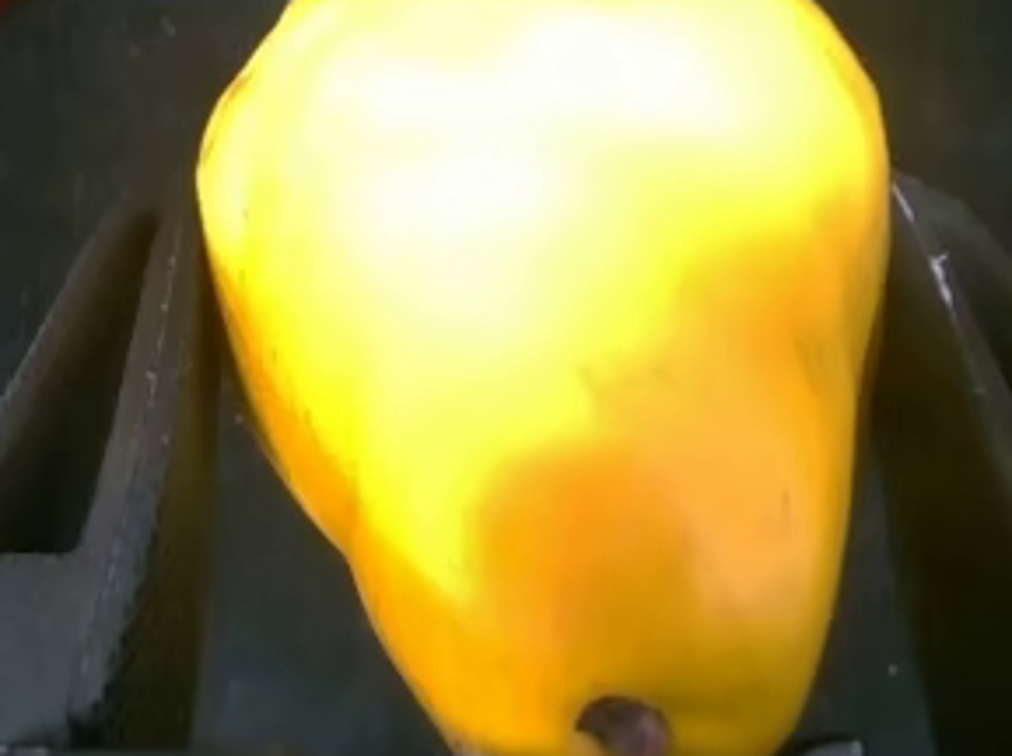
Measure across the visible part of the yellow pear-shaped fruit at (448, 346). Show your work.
Actual span: about 5.6 cm
Opposite edges: (226, 314), (857, 406)
Apparent span = sqrt((857 - 226)^2 + (406 - 314)^2) = 638 px
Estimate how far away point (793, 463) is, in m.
0.085
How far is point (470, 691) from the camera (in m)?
0.087
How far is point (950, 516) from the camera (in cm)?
9.9
